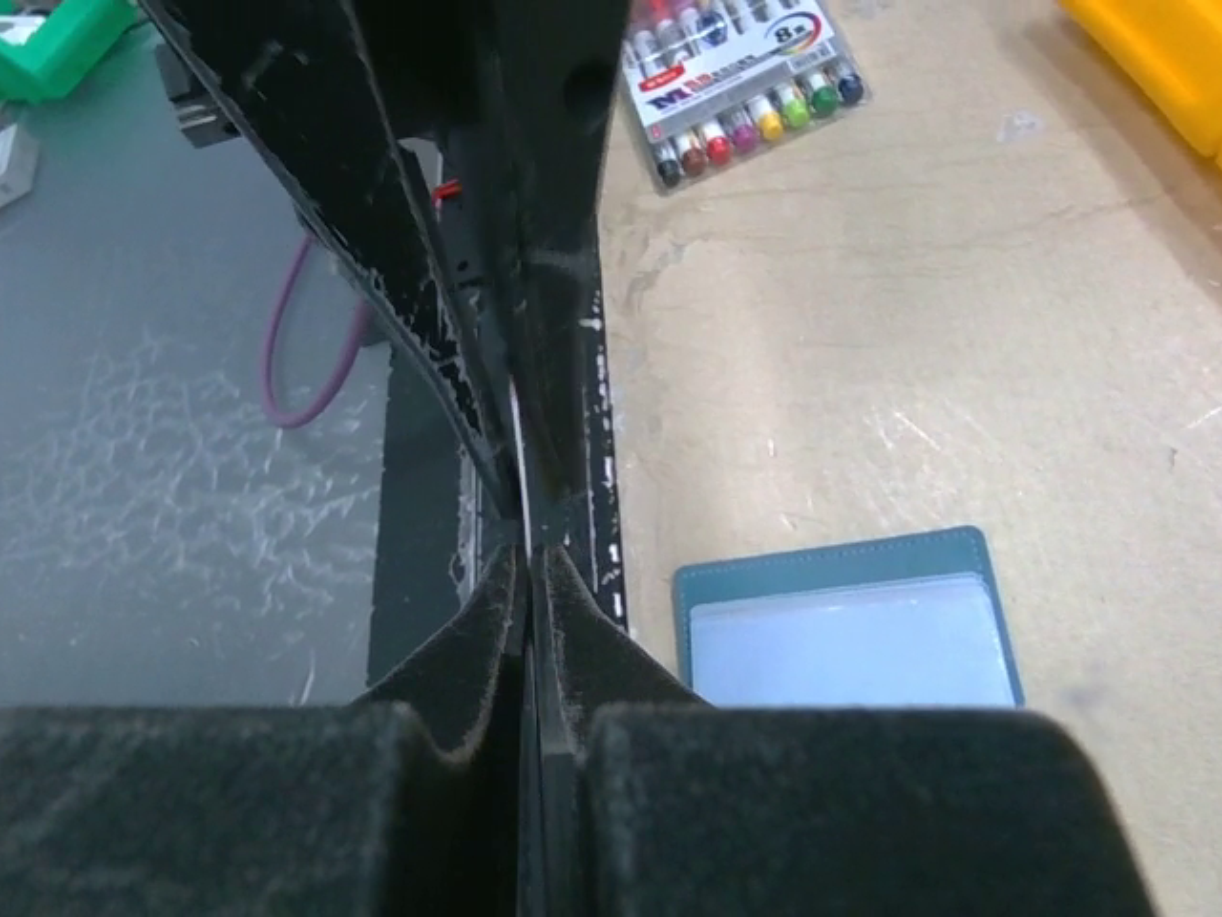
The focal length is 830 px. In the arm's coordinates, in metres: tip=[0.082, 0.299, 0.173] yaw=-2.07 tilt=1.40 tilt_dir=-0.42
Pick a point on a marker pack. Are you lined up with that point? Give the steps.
Marker pack: pixel (739, 65)
Going straight down, the gripper lands at: (731, 724)
Gap right in the image ~ 0.041 m
Gap up in the image ~ 0.291 m
Image right, in the arm's axes = (cos(yaw), sin(yaw)) = (cos(-2.07), sin(-2.07)) = (-0.479, -0.878)
Image up, in the arm's axes = (-sin(yaw), cos(yaw)) = (0.878, -0.479)
Move = gap right * image right + gap up * image up = 0.041 * (-0.479, -0.878) + 0.291 * (0.878, -0.479) = (0.236, -0.175) m
Goal = tip + move = (0.082, 0.299) + (0.236, -0.175) = (0.318, 0.124) m
Length of the move = sqrt(0.236**2 + (-0.175)**2) = 0.294 m
Lined up (within 0.02 m)? 0.294 >= 0.02, so no
